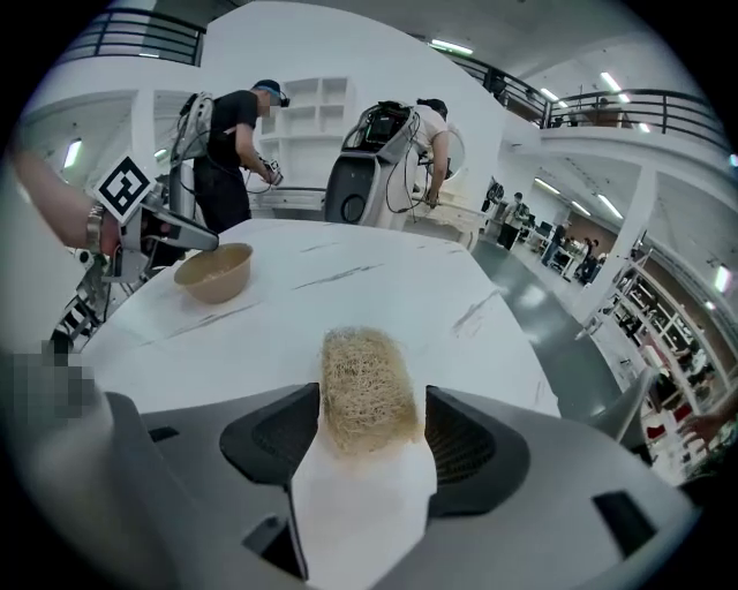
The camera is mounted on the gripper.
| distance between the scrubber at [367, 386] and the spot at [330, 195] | 1000mm |
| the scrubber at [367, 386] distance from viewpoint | 97mm |
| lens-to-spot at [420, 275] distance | 308mm |
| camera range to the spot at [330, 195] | 857mm |
